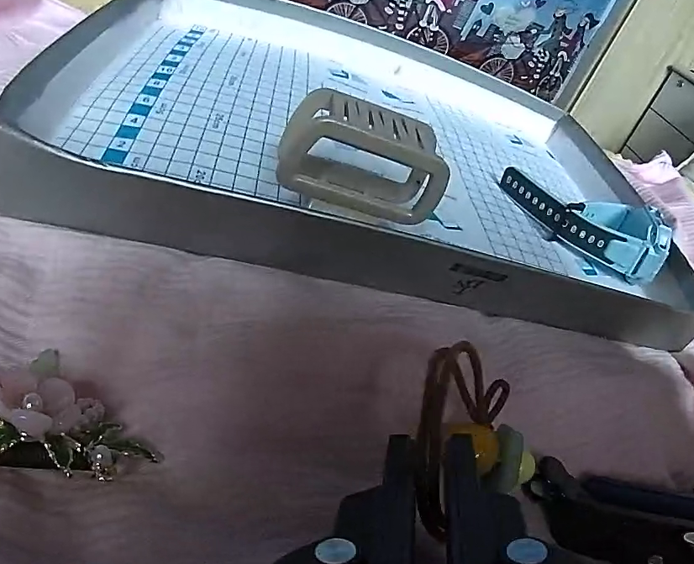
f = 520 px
1. is point (329, 508) behind point (624, 137) depth-wise
(yes/no)
no
2. Depth-wise, point (544, 201) or point (481, 133): which comes first?
point (544, 201)
3. Point (228, 140) to point (543, 60), how far (centimetres)? A rough figure will do.
about 104 centimeters
4. Identify the one closer to the camera: point (543, 60) or point (599, 230).
point (599, 230)
5. Camera-to-point (228, 140) range (centimetres)? A rough figure will do.
about 23 centimeters
